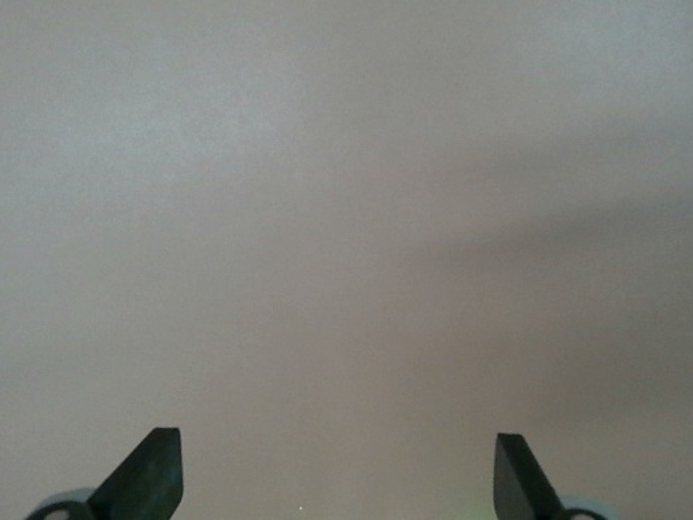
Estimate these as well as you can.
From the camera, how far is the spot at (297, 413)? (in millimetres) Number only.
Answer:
669
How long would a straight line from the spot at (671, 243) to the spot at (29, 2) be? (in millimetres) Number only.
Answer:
759
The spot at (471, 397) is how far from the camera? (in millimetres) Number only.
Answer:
656
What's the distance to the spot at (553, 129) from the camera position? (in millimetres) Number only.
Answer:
582
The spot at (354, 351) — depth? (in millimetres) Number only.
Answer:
647
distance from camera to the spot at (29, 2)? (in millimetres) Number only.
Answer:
572
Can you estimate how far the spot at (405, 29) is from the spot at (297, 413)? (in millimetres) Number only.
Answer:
468
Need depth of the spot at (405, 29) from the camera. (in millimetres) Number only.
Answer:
564
